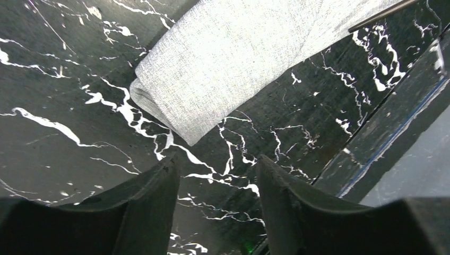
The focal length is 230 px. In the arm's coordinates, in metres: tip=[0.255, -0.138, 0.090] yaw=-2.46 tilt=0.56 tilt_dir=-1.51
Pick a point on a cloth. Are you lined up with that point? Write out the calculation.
Cloth: at (236, 41)
Going straight down, the gripper lands at: (198, 129)
Gap right in the picture ≈ 0.031 m
Gap up in the picture ≈ 0.067 m
Picture right, in the arm's axes = (cos(yaw), sin(yaw)) = (cos(-2.46), sin(-2.46)) = (-0.777, -0.630)
Picture up, in the arm's axes = (-sin(yaw), cos(yaw)) = (0.630, -0.777)
Move = gap right × picture right + gap up × picture up = 0.031 × (-0.777, -0.630) + 0.067 × (0.630, -0.777) = (0.018, -0.072) m
New position = tip + move = (0.255, -0.138) + (0.018, -0.072) = (0.273, -0.210) m
Length of the move = √(0.018² + (-0.072)²) = 0.074 m
Lined up (within 0.02 m)? 0.074 ≥ 0.02, so no
